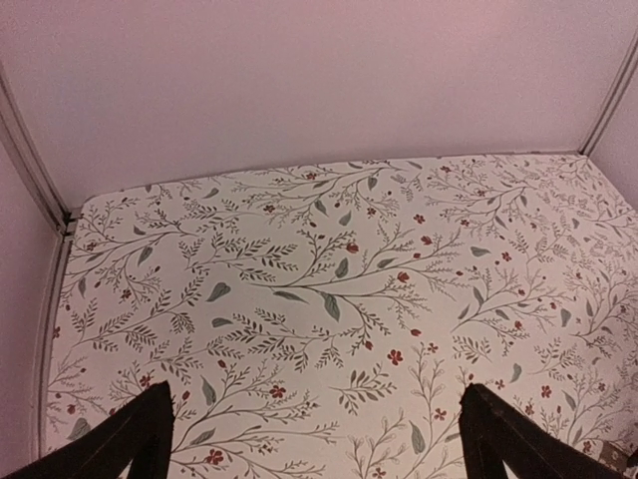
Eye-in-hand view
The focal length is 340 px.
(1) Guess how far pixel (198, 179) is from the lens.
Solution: Roughly 0.498 m.
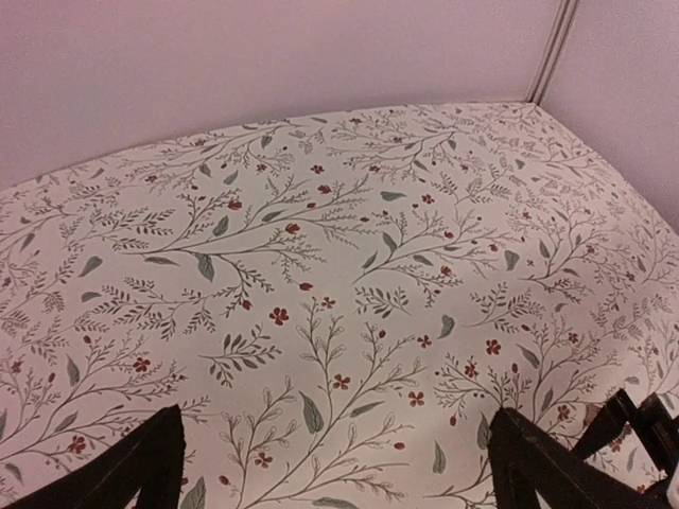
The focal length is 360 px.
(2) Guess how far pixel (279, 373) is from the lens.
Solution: Roughly 0.275 m.
